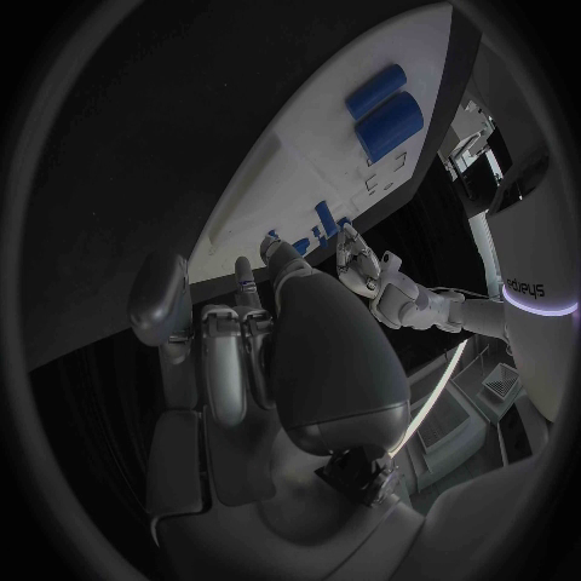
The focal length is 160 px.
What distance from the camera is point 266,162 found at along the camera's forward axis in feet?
0.308

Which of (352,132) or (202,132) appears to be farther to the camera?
(352,132)

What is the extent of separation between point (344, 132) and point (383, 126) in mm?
34

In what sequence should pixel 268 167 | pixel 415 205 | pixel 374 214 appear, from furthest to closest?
1. pixel 415 205
2. pixel 374 214
3. pixel 268 167

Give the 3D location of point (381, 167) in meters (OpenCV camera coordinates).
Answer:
(0.121, -0.124, 0.164)

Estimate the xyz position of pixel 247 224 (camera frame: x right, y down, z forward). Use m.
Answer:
(-0.037, -0.050, 0.147)

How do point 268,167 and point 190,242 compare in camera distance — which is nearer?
point 268,167

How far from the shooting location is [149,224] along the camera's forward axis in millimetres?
95

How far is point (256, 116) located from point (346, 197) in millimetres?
211

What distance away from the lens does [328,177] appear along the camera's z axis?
6.55 inches

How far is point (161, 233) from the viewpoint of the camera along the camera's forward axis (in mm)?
110

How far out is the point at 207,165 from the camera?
8.8 cm

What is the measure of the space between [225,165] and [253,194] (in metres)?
0.027

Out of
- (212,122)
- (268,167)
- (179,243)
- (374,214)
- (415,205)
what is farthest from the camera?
(415,205)

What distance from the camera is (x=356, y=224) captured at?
475mm

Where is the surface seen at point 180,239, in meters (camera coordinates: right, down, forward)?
(-0.099, -0.038, 0.132)

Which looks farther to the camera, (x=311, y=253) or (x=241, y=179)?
(x=311, y=253)

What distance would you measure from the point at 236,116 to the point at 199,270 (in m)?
0.167

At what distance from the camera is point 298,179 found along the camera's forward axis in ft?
0.422

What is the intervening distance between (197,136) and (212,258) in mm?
141

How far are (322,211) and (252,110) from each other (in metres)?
0.136

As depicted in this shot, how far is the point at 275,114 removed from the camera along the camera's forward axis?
3.10 inches

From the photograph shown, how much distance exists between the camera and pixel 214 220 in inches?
5.13
